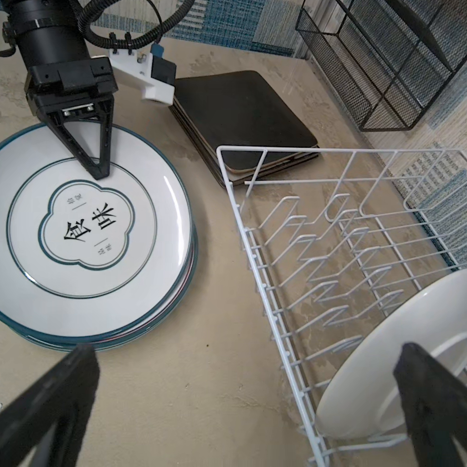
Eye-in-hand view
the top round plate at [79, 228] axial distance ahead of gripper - 20.8 centimeters
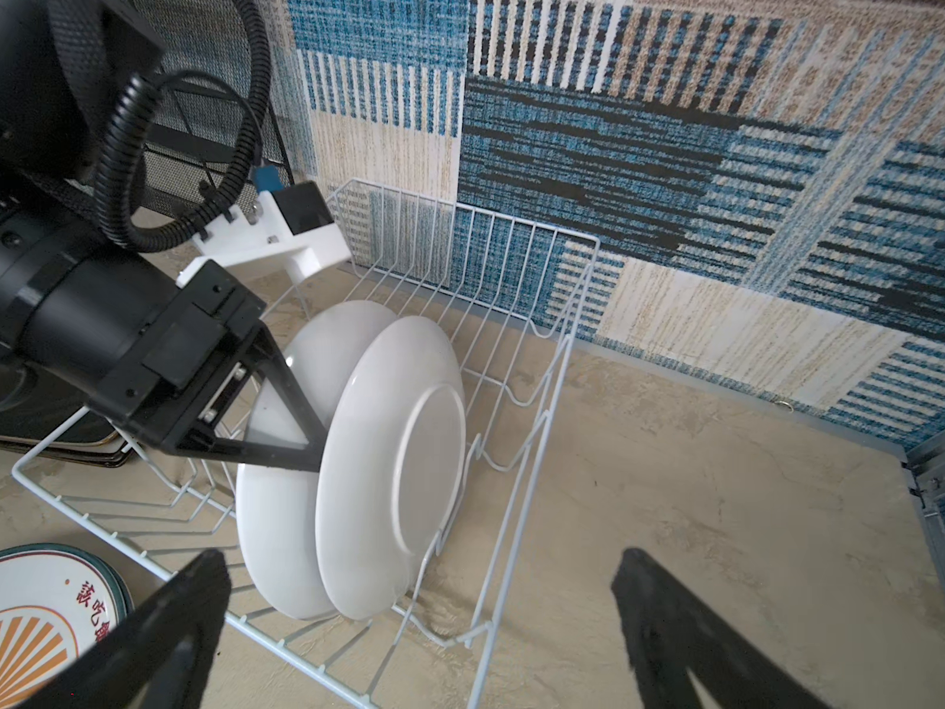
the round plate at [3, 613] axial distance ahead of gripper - 13.1 centimeters
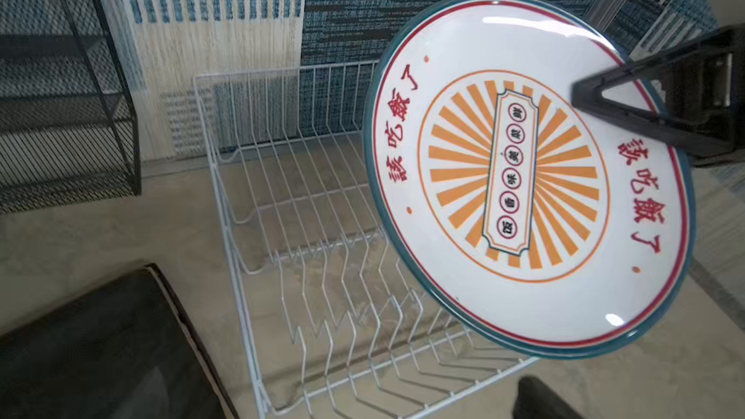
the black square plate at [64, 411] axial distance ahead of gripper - 13.9 centimeters
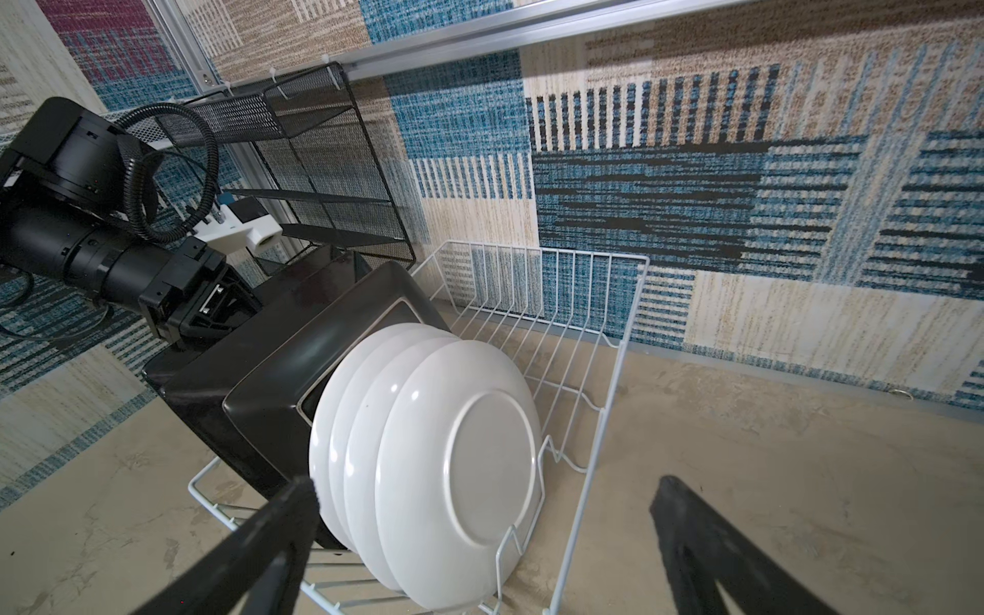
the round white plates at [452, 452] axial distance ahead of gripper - 12.1 centimeters
